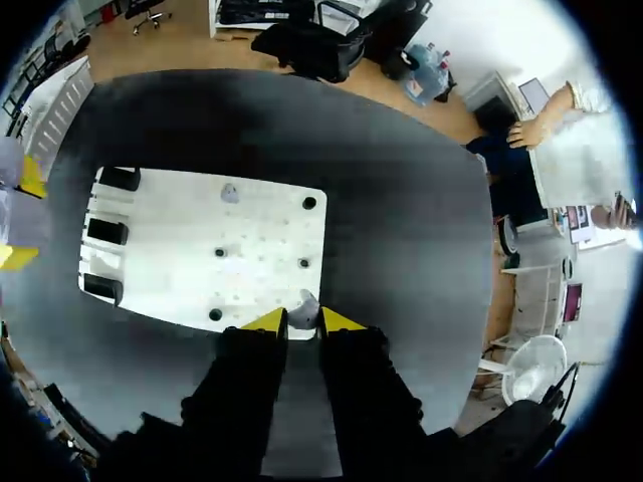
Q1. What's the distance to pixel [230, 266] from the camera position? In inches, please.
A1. About 8 inches.

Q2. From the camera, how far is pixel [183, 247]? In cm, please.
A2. About 18 centimeters.

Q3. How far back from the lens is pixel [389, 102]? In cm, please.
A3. About 131 centimeters.

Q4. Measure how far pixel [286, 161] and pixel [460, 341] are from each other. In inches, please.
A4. About 15 inches.

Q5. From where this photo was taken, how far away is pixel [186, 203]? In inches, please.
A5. About 7 inches.

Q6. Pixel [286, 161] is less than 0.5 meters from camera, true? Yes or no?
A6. Yes.

